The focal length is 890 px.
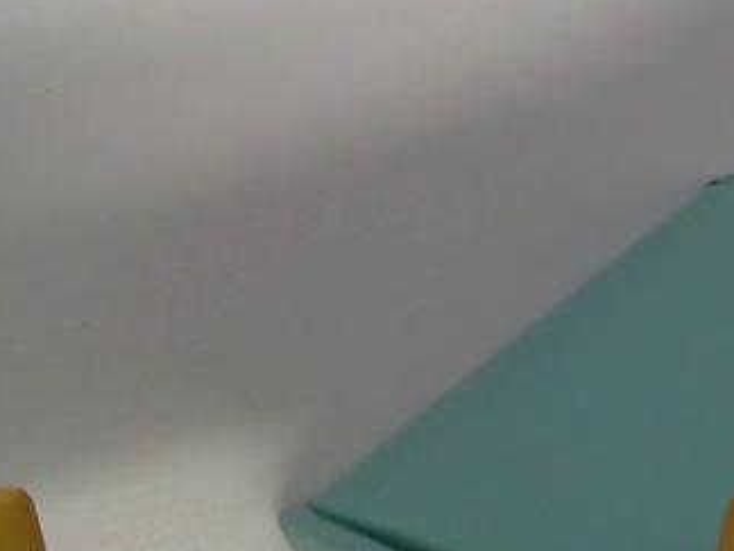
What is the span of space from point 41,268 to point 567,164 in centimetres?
12.6

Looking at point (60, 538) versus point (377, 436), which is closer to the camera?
point (60, 538)

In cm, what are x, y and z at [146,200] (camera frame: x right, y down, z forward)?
(-4.4, -1.5, 17.6)

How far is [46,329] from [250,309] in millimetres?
39

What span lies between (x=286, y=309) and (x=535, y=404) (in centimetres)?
5.8

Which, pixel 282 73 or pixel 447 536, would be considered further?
pixel 282 73

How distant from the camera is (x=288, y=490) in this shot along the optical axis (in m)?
0.184

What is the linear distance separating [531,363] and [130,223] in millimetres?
84

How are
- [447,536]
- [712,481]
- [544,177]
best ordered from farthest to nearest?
[544,177] → [447,536] → [712,481]

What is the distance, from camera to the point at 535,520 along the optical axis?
0.117m

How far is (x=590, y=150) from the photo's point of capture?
22.4cm

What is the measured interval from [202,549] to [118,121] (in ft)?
0.279

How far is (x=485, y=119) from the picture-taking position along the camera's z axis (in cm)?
21.1

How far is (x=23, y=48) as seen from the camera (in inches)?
6.60

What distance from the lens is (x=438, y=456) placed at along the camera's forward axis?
0.159 metres

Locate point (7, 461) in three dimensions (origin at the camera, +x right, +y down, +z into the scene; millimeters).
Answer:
(-64, 33, 162)

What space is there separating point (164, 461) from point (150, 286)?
0.110 ft

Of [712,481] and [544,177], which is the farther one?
[544,177]

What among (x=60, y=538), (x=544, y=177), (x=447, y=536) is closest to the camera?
(x=447, y=536)

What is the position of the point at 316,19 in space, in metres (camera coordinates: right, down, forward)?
(-0.011, -0.057, 0.194)

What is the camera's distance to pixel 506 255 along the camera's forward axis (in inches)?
8.29

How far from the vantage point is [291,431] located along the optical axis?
0.607 ft

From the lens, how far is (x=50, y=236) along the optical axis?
0.550 feet
